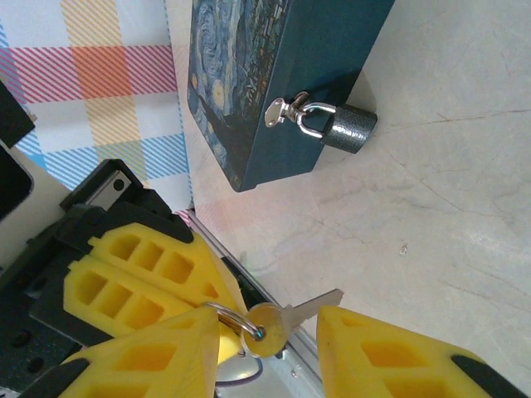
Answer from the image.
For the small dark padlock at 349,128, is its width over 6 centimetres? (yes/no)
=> No.
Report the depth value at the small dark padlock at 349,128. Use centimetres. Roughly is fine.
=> About 22 centimetres.
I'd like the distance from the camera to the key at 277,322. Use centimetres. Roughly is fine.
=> About 10 centimetres.
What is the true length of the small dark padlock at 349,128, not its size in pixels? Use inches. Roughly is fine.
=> About 2 inches.
